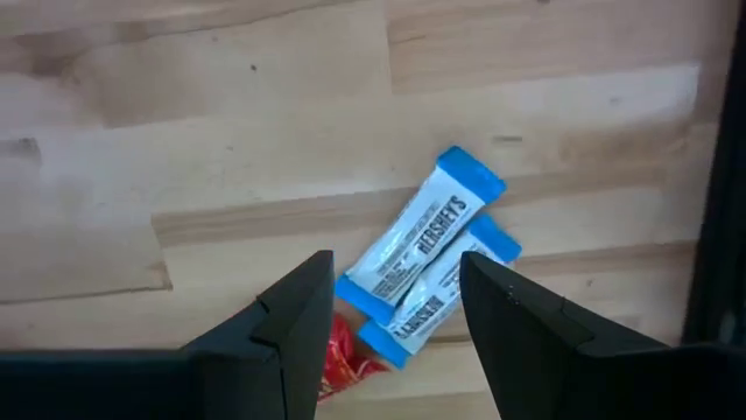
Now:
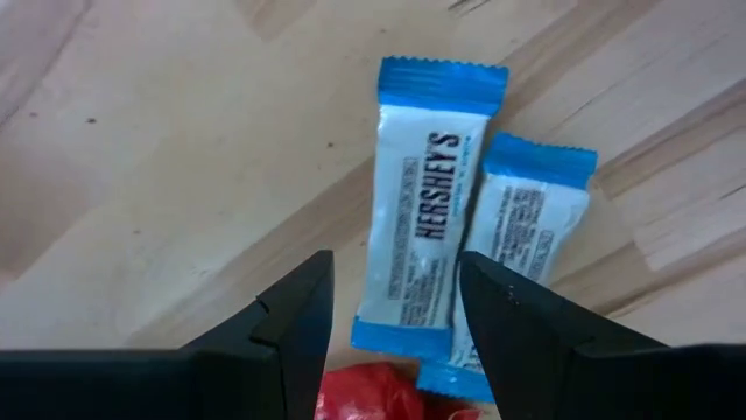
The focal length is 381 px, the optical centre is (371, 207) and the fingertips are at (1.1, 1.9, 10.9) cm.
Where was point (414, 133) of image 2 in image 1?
[445, 190]
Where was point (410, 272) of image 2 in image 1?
[398, 263]
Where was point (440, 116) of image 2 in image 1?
[463, 189]
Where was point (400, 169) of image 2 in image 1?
[427, 206]
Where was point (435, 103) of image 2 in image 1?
[464, 181]
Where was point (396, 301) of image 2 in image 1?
[379, 277]
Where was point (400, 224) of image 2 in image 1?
[410, 234]
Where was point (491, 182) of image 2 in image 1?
[467, 237]
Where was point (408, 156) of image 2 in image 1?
[436, 201]
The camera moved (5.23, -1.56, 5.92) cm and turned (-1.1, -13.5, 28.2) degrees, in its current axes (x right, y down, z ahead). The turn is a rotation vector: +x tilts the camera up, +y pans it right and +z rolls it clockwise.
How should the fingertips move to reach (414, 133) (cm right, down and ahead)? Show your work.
In image 1: (445, 190)
Lens distortion: small
With the camera's turn undone = (445, 190) rotated by (1.1, 13.5, -28.2) degrees = (520, 123)
Parallax in x = 520 - 414 = 106 px
Pixels from centre = 520 - 371 = 149 px
Depth = (focal length * move right - pixels from centre * move ahead) / parallax = (381 * 5.23 - 149 * 5.92) / 106 = (1992.63 - 882.08) / 106 = 1110.55 / 106 = 10.5 cm
Right of the camera = (x - centre x) * depth / focal length = (414 - 371) * 10.5 / 381 = 1.2 cm
Down from the camera = (y - centre y) * depth / focal length = (133 - 207) * 10.5 / 381 = -2.0 cm
From the fingertips = (right, down, depth) - fingertips = (1.2, -2.0, 10.5) - (1.1, 1.9, 10.9) = (0.1, -3.9, -0.4) cm
Between the fingers? no
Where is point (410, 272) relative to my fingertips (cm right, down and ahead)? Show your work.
In image 1: (398, 263)
Lens distortion: small
With the camera's turn undone = (398, 263) rotated by (1.1, 13.5, -28.2) degrees = (511, 216)
Parallax in x = 511 - 410 = 101 px
Pixels from centre = 511 - 371 = 140 px
Depth = (focal length * move right - pixels from centre * move ahead) / parallax = (381 * 5.23 - 140 * 5.92) / 101 = (1992.63 - 828.8) / 101 = 1163.83 / 101 = 11.5 cm
Right of the camera = (x - centre x) * depth / focal length = (410 - 371) * 11.5 / 381 = 1.2 cm
Down from the camera = (y - centre y) * depth / focal length = (272 - 207) * 11.5 / 381 = 2.0 cm
From the fingertips = (right, down, depth) - fingertips = (1.2, 2.0, 11.5) - (1.1, 1.9, 10.9) = (0.1, 0.1, 0.6) cm
Between the fingers? maybe
